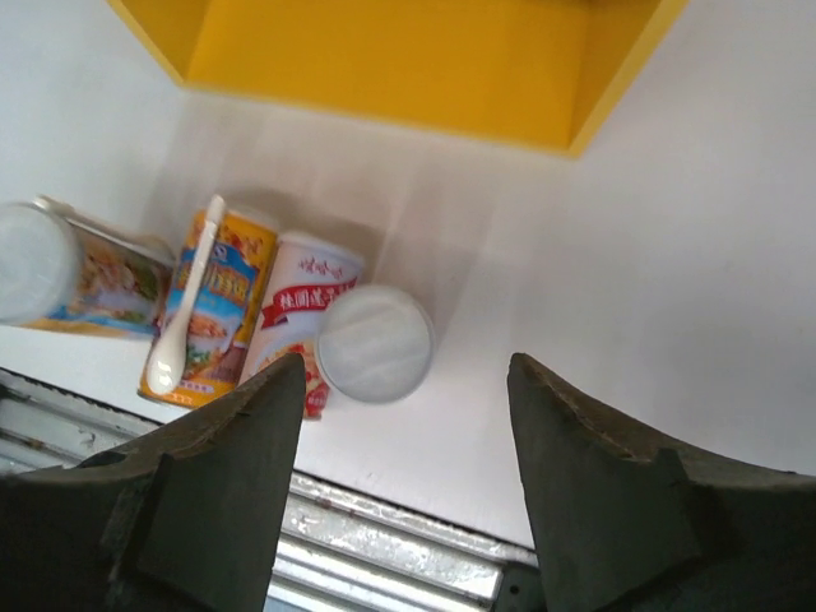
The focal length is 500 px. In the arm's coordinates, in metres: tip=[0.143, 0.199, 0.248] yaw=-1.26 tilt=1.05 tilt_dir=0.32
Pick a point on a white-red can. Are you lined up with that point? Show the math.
White-red can: at (315, 270)
Spot straight below the gripper: (411, 370)
Offset right in the picture ≈ -0.064 m
Offset up in the picture ≈ 0.068 m
Picture right, in the arm's axes = (cos(yaw), sin(yaw)) = (cos(-1.26), sin(-1.26)) = (0.306, -0.952)
Picture up, in the arm's axes = (-sin(yaw), cos(yaw)) = (0.952, 0.306)
Move = offset right * picture right + offset up * picture up = -0.064 * (0.306, -0.952) + 0.068 * (0.952, 0.306) = (0.045, 0.082) m
New position = tip + move = (0.143, 0.199) + (0.045, 0.082) = (0.188, 0.281) m
Length of the move = sqrt(0.045^2 + 0.082^2) = 0.094 m
Lined up (within 0.02 m)? 0.094 >= 0.02, so no
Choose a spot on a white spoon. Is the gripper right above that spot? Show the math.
White spoon: at (168, 356)
Spot straight below the gripper: (411, 370)
Offset right in the picture ≈ -0.156 m
Offset up in the picture ≈ 0.010 m
Picture right, in the arm's axes = (cos(yaw), sin(yaw)) = (cos(-1.26), sin(-1.26)) = (0.306, -0.952)
Picture up, in the arm's axes = (-sin(yaw), cos(yaw)) = (0.952, 0.306)
Move = offset right * picture right + offset up * picture up = -0.156 * (0.306, -0.952) + 0.010 * (0.952, 0.306) = (-0.038, 0.152) m
New position = tip + move = (0.143, 0.199) + (-0.038, 0.152) = (0.105, 0.351) m
Length of the move = sqrt((-0.038)^2 + 0.152^2) = 0.157 m
Lined up (within 0.02 m)? 0.157 >= 0.02, so no
